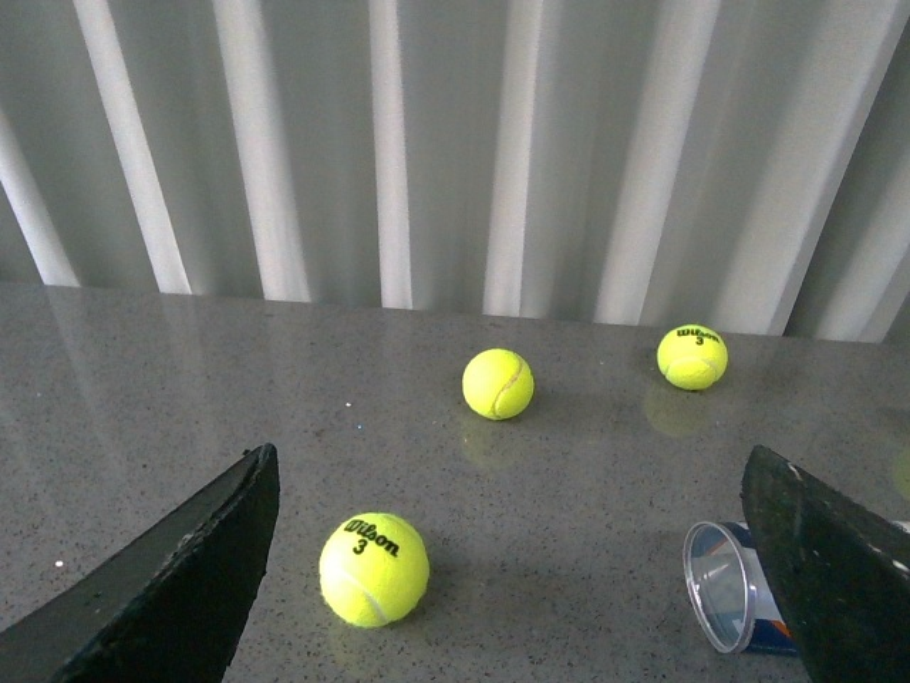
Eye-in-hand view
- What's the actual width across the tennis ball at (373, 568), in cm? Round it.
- 7 centimetres
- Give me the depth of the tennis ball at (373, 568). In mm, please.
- 329 millimetres
